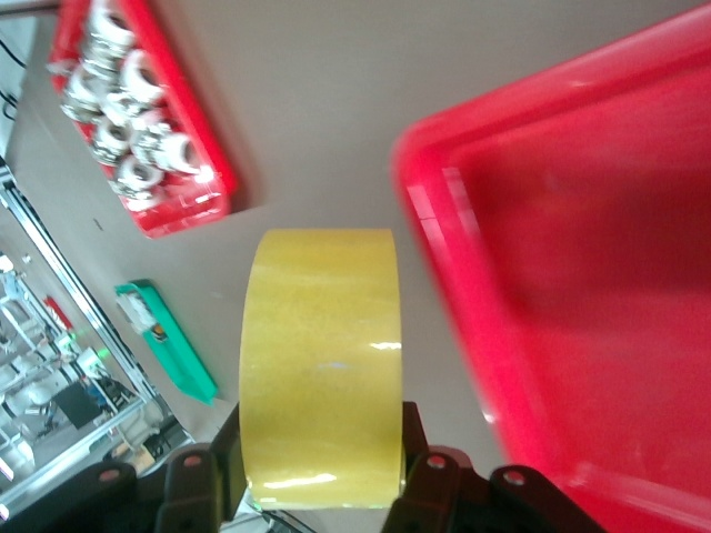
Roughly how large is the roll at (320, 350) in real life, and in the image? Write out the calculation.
True size ≈ 9.6 cm
Endpoints: (320, 230), (320, 506)
Size in the image = 506 - 230 = 276 px
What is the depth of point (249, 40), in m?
0.338
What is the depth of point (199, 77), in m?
0.410
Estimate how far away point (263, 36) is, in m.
0.324
